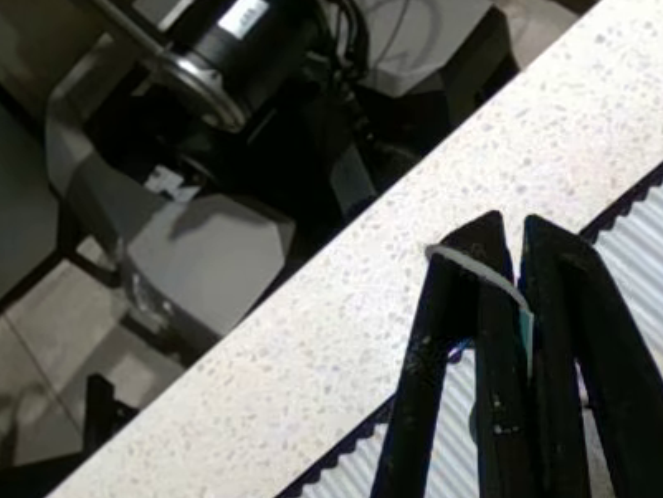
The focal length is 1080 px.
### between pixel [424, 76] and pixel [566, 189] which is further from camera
Pixel [424, 76]

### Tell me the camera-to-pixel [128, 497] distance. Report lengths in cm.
Roughly 44cm

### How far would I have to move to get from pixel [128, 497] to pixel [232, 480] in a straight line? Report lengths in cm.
Roughly 5cm

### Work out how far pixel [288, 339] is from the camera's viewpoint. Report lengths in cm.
Roughly 45cm

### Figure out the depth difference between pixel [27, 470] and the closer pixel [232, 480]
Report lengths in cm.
Roughly 103cm

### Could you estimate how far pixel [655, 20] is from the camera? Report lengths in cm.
Roughly 46cm

